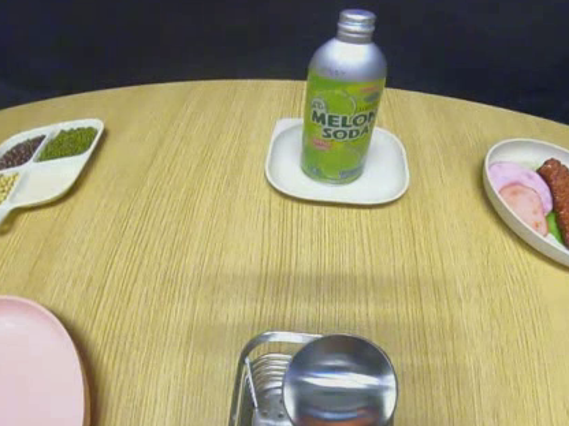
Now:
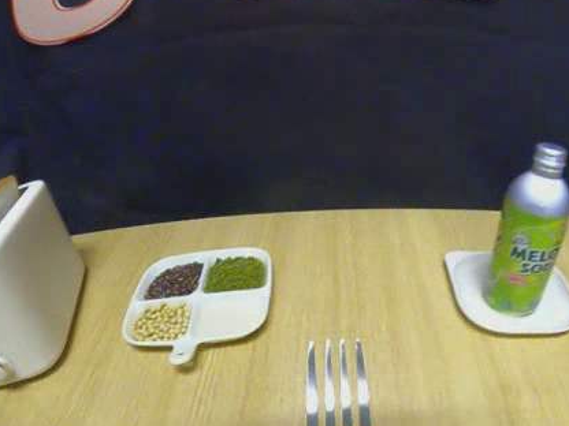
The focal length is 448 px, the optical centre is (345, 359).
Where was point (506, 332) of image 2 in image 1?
[308, 198]
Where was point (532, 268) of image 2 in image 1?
[335, 133]
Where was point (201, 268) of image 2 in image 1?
[43, 140]
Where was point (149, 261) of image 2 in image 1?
[6, 138]
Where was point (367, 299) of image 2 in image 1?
[180, 164]
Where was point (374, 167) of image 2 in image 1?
[247, 41]
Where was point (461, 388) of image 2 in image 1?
[235, 252]
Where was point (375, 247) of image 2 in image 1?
[214, 115]
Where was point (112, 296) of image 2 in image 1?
out of view
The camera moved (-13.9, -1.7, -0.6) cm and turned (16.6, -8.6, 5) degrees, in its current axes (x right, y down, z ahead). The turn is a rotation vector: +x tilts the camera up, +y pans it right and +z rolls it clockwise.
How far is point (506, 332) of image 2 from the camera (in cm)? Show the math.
Same point in image 1: (308, 198)
Lens distortion: too large to triangulate
Depth ≈ 41.4 cm
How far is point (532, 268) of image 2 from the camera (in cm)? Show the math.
Same point in image 1: (335, 133)
Lens distortion: too large to triangulate
Depth ≈ 37.9 cm
